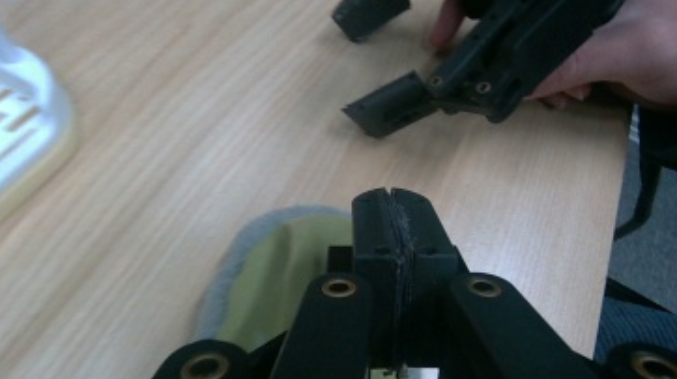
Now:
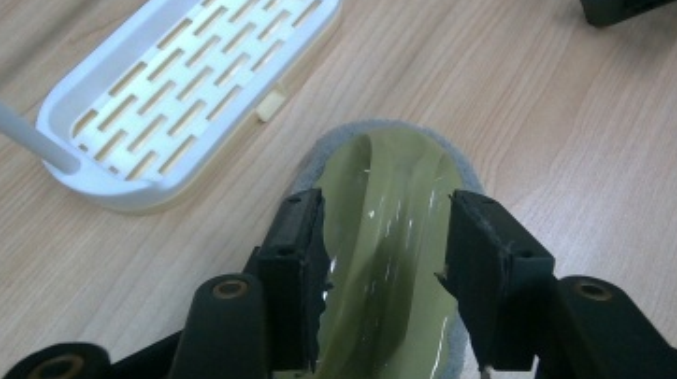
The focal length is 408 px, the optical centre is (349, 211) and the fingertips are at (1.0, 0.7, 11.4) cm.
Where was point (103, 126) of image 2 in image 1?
out of view
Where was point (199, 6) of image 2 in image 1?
out of view
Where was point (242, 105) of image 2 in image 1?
out of view
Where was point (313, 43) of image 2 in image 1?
[21, 181]
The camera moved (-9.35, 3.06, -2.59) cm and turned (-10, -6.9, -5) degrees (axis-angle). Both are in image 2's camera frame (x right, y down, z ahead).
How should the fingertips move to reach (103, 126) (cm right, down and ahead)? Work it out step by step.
In image 1: out of view, so can't triangulate
Depth by eye ≈ 18.0 cm
Right of the camera ≈ -11.0 cm
Down from the camera ≈ -3.8 cm
From the fingertips = (right, down, depth) − fingertips = (-11.0, -3.8, 18.0) − (1.0, 0.7, 11.4) = (-12.0, -4.5, 6.6) cm
Between the fingers? no
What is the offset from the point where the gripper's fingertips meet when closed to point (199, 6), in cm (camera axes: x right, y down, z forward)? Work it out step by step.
In image 1: out of view, so can't triangulate
Depth by eye ≈ 20.1 cm
Right of the camera = (x − centre x) × depth / focal length = (199 − 349) × 20.1 / 408 = -7.4 cm
Down from the camera = (y − centre y) × depth / focal length = (6 − 211) × 20.1 / 408 = -10.1 cm
From the fingertips = (right, down, depth) − fingertips = (-7.4, -10.1, 20.1) − (1.0, 0.7, 11.4) = (-8.4, -10.8, 8.7) cm
Between the fingers? no
